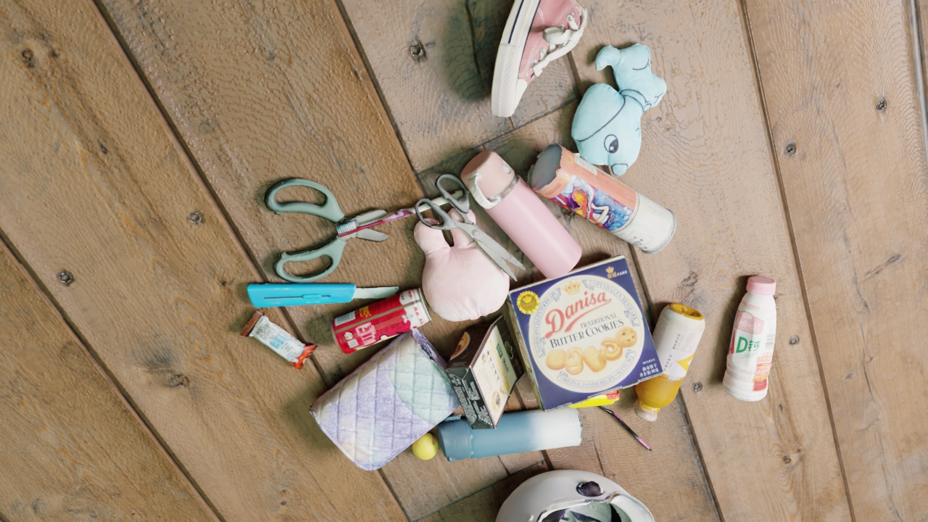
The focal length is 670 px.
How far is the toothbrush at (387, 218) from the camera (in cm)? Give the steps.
Opposite edges: (337, 235), (462, 190)
Real size across the view ≈ 17.7 cm
Size in the image = sqrt((462 - 337)^2 + (235 - 190)^2) = 133 px
Depth = focal length * real size / size in the image = 670 * 17.7 / 133 = 89.2 cm
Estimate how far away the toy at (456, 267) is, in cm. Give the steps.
Opposite edges: (415, 224), (499, 309)
Real size across the view ≈ 16.6 cm
Size in the image = sqrt((499 - 415)^2 + (309 - 224)^2) = 120 px
Depth = focal length * real size / size in the image = 670 * 16.6 / 120 = 92.7 cm
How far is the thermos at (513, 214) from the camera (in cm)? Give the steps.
Opposite edges: (471, 159), (571, 270)
Real size across the view ≈ 20.1 cm
Size in the image = sqrt((571 - 471)^2 + (270 - 159)^2) = 149 px
Depth = focal length * real size / size in the image = 670 * 20.1 / 149 = 90.4 cm
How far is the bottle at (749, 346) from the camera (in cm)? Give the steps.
Opposite edges: (763, 276), (742, 400)
Real size across the view ≈ 20.1 cm
Size in the image = sqrt((763 - 742)^2 + (400 - 276)^2) = 126 px
Depth = focal length * real size / size in the image = 670 * 20.1 / 126 = 106.9 cm
